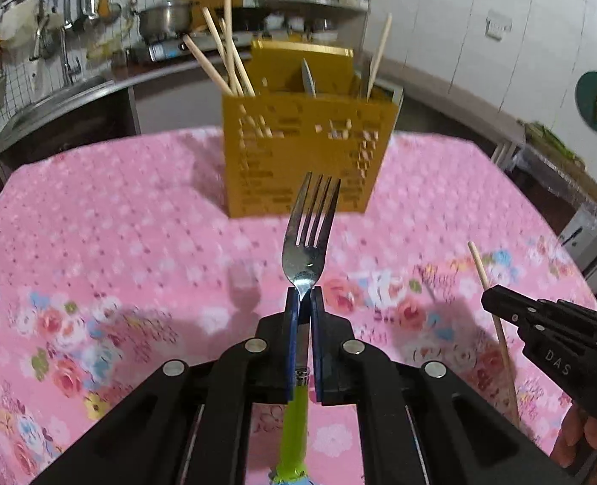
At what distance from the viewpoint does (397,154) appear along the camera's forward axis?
40.0cm

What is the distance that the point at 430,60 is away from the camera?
3.739 feet

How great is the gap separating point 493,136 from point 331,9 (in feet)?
4.670

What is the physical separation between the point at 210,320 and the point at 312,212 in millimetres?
122

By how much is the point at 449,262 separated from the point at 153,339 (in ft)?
0.964

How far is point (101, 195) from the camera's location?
0.259 metres

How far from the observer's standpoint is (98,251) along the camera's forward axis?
0.687ft

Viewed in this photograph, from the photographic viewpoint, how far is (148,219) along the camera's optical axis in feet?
0.807

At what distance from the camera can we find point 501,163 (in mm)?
750

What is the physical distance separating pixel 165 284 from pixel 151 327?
0.041 meters

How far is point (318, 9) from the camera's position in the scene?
1.282 metres

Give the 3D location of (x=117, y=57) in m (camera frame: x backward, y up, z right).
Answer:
(-0.810, 0.888, -0.895)

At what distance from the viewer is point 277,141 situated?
20.8cm

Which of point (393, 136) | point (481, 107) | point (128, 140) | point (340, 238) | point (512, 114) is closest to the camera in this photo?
point (340, 238)

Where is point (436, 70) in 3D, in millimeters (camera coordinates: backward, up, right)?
(-1156, 1016, 818)

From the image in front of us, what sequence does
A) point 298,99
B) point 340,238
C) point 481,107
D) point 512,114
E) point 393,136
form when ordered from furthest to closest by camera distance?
1. point 512,114
2. point 481,107
3. point 393,136
4. point 340,238
5. point 298,99

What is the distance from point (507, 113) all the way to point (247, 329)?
1634 mm

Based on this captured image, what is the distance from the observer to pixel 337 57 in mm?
219

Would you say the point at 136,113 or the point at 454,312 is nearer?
the point at 454,312

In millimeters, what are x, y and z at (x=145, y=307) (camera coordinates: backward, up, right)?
(-185, -54, -125)

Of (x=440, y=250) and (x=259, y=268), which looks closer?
(x=259, y=268)

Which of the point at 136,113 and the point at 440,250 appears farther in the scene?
the point at 136,113

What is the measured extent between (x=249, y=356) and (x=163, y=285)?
6.56 inches
